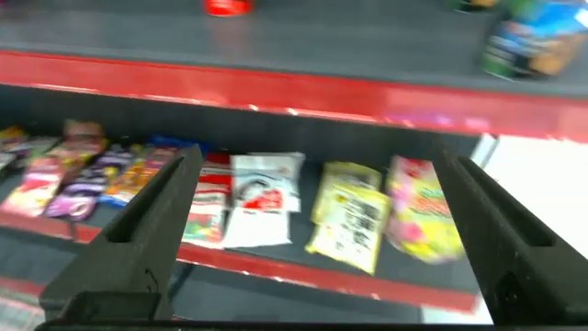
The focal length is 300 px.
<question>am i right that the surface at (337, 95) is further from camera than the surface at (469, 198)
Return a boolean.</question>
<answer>true</answer>
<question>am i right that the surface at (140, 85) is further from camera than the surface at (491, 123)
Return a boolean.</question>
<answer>true</answer>
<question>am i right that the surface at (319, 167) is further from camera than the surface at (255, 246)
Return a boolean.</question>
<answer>true</answer>
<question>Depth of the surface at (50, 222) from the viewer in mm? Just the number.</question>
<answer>707</answer>
